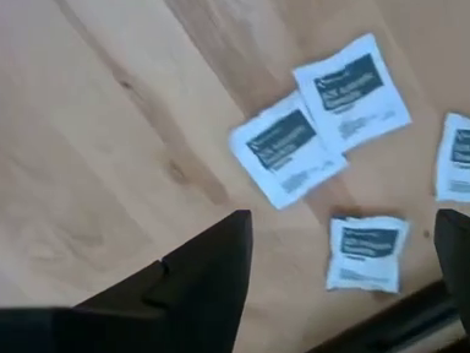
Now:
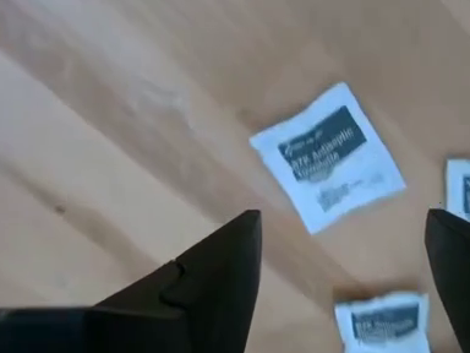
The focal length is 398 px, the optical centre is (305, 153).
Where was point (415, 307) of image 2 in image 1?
[396, 230]
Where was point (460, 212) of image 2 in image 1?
[448, 159]
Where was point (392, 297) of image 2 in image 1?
[379, 219]
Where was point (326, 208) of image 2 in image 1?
[344, 136]
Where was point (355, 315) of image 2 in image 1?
[346, 231]
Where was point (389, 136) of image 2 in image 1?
[408, 84]
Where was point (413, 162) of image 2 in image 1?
[421, 109]
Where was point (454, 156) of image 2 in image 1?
[453, 110]
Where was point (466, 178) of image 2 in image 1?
[458, 131]
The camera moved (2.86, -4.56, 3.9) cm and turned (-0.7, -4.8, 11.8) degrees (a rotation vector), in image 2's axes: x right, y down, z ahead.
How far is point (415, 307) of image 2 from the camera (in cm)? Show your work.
Same point in image 1: (396, 230)
Lens distortion: small
Corrected for the turn = (396, 230) rotated by (0.7, 4.8, -11.8) degrees = (445, 203)
Shift in y = 203 - 307 = -104 px
Pixels from centre = 203 - 153 = 50 px
Depth = (focal length * move down - pixels from centre * move ahead) / shift = (398 * (-4.56) - 50 * 3.9) / (-104) = (-1814.88 - 195) / (-104) = -2009.88 / (-104) = 19.3 cm
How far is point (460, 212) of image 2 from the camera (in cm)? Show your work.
Same point in image 1: (448, 159)
Lens distortion: small
Corrected for the turn = (448, 159) rotated by (0.7, 4.8, -11.8) degrees = (484, 120)
Shift in y = 120 - 212 = -92 px
Pixels from centre = 120 - 153 = -33 px
Depth = (focal length * move down - pixels from centre * move ahead) / shift = (398 * (-4.56) - (-33) * 3.9) / (-92) = (-1814.88 - (-128.7)) / (-92) = -1686.18 / (-92) = 18.3 cm
